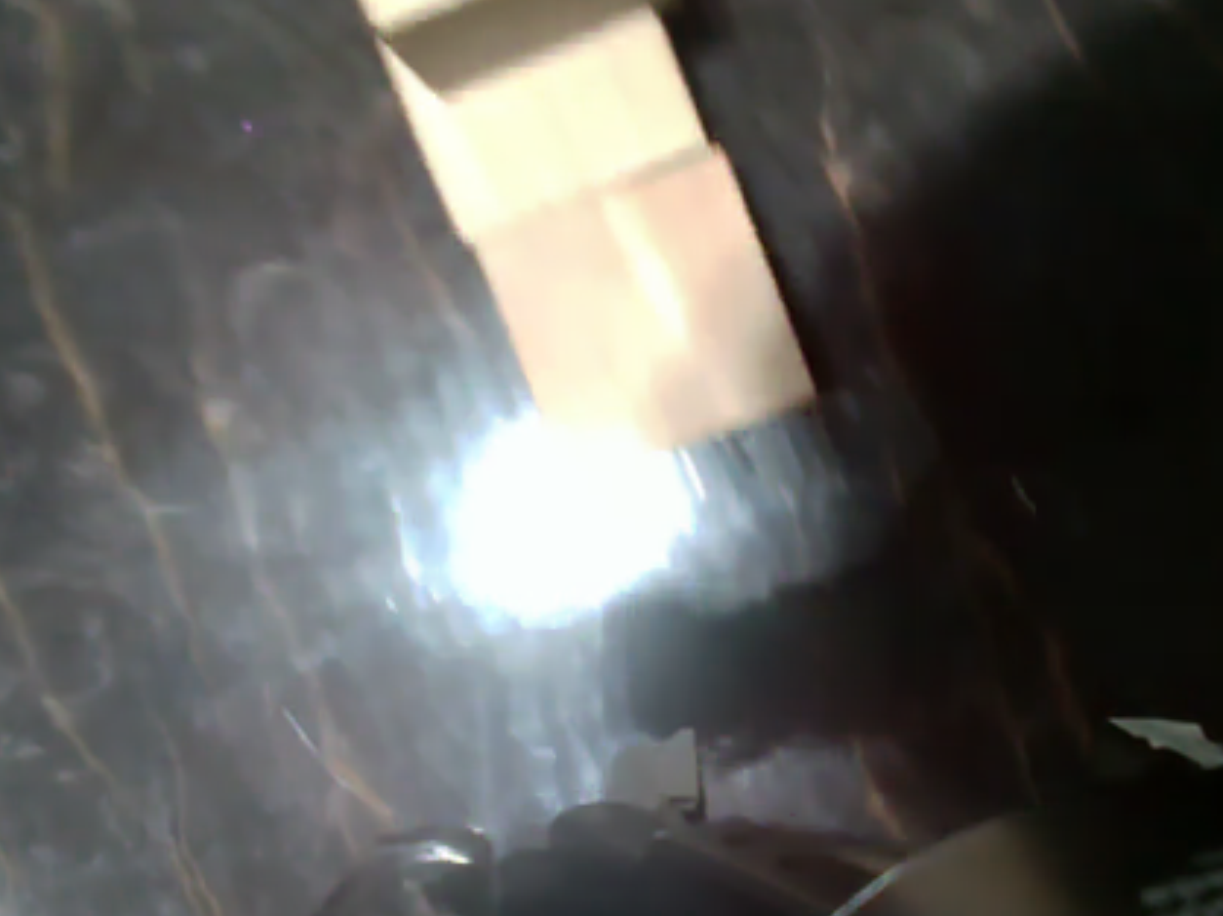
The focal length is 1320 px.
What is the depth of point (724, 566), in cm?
29.0
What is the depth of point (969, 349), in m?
0.29
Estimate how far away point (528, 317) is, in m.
0.24
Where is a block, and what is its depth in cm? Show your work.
Position in the image: (627, 273)
Edges: (522, 364), (769, 271)
Size in pixels = sqrt((769 - 522)^2 + (364 - 271)^2) = 264 px
Real size ≈ 4.8 cm
Depth = focal length * real size / size in pixels = 1320 * 4.8 / 264 = 24.0 cm
